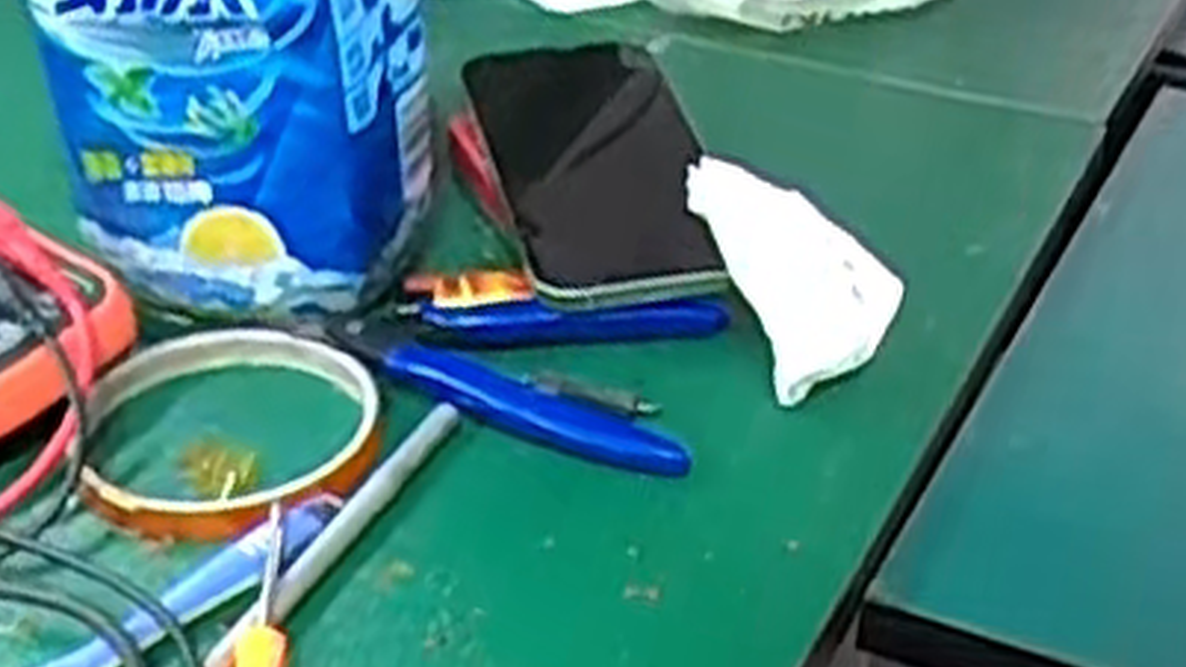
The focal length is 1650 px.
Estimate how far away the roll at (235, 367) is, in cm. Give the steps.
Opposite edges: (87, 429), (380, 429)
True size ≈ 8.1 cm
Apparent size = 380 - 87 = 293 px
Distance = focal length * true size / apparent size = 1650 * 8.1 / 293 = 45.6 cm
